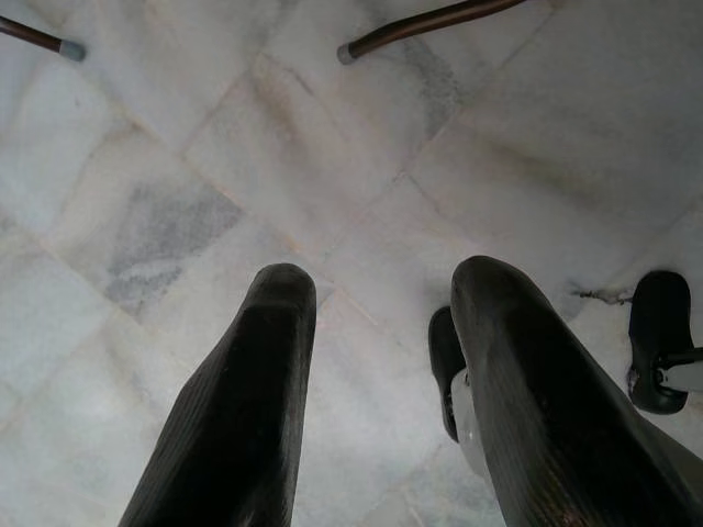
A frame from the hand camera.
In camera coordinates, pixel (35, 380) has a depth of 28.7 in.
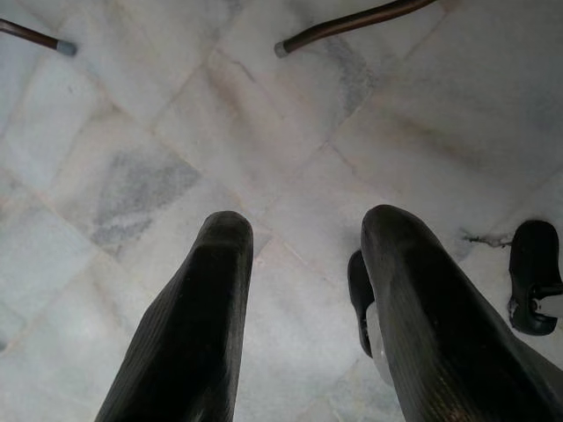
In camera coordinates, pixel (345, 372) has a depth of 25.9 in.
